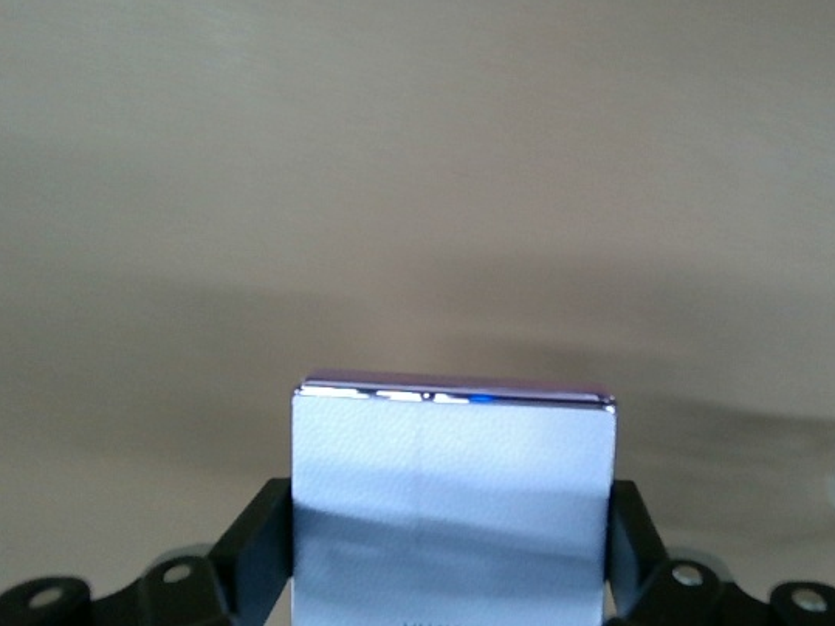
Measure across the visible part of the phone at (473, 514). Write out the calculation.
True size ~ 7.1 cm
Opposite edges: (294, 511), (605, 517)
Size in pixels = sqrt((605 - 294)**2 + (517 - 511)**2) = 311 px
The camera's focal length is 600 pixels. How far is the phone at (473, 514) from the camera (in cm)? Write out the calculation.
Depth = focal length * true size / size in pixels = 600 * 7.1 / 311 = 13.7 cm
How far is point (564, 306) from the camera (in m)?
0.288
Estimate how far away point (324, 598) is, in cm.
13.7
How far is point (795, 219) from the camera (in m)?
0.286
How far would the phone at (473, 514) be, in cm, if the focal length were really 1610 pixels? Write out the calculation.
Depth = focal length * true size / size in pixels = 1610 * 7.1 / 311 = 36.8 cm
